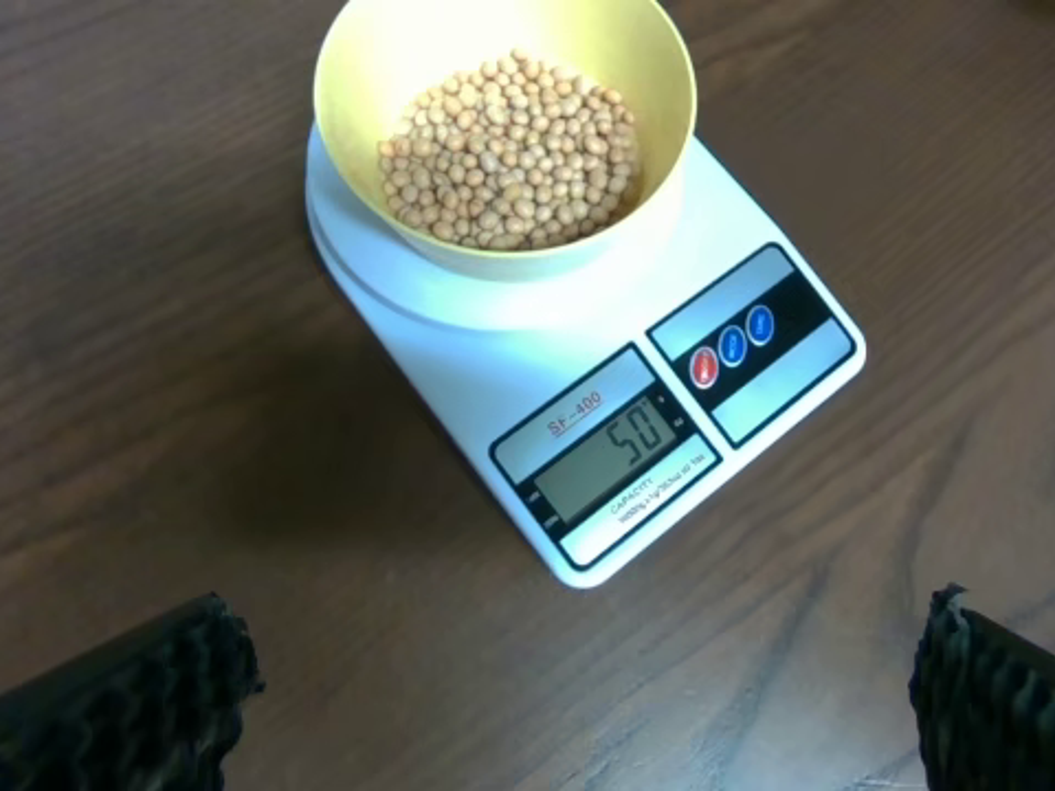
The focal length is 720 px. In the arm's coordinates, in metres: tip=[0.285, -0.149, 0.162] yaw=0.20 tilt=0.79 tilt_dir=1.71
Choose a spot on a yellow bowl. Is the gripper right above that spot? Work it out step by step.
Yellow bowl: at (401, 42)
Spot straight below the gripper: (555, 644)
Offset right in the image ~ -0.061 m
Offset up in the image ~ 0.195 m
Image right, in the arm's axes = (cos(yaw), sin(yaw)) = (cos(0.20), sin(0.20)) = (0.980, 0.199)
Image up, in the arm's axes = (-sin(yaw), cos(yaw)) = (-0.199, 0.980)
Move = offset right * image right + offset up * image up = -0.061 * (0.980, 0.199) + 0.195 * (-0.199, 0.980) = (-0.099, 0.179) m
New position = tip + move = (0.285, -0.149) + (-0.099, 0.179) = (0.186, 0.030) m
Length of the move = sqrt((-0.099)**2 + 0.179**2) = 0.205 m
Lined up (within 0.02 m)? 0.205 >= 0.02, so no
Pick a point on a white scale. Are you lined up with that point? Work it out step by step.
White scale: at (612, 376)
Spot straight below the gripper: (555, 644)
Offset right in the image ~ 0.017 m
Offset up in the image ~ 0.093 m
Image right, in the arm's axes = (cos(yaw), sin(yaw)) = (cos(0.20), sin(0.20)) = (0.980, 0.199)
Image up, in the arm's axes = (-sin(yaw), cos(yaw)) = (-0.199, 0.980)
Move = offset right * image right + offset up * image up = 0.017 * (0.980, 0.199) + 0.093 * (-0.199, 0.980) = (-0.002, 0.095) m
New position = tip + move = (0.285, -0.149) + (-0.002, 0.095) = (0.283, -0.054) m
Length of the move = sqrt((-0.002)**2 + 0.095**2) = 0.095 m
Lined up (within 0.02 m)? 0.095 >= 0.02, so no
